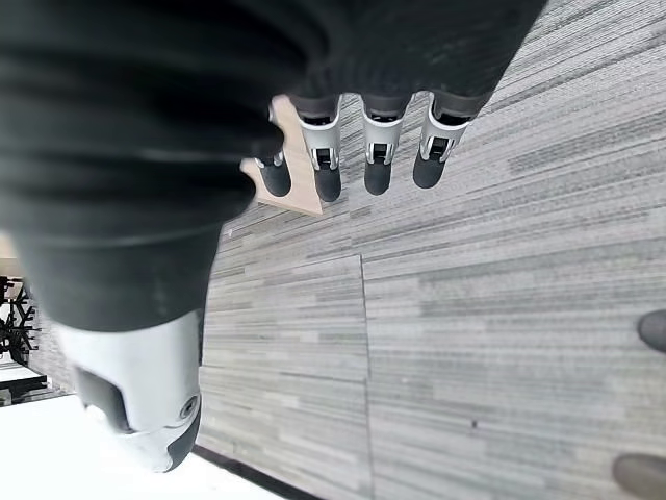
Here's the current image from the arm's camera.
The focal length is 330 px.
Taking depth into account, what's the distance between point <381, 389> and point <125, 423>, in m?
0.764m
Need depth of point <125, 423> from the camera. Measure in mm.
65mm
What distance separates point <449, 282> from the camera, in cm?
66.1cm
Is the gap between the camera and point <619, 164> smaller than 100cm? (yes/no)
yes
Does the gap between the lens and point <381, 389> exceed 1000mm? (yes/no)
no
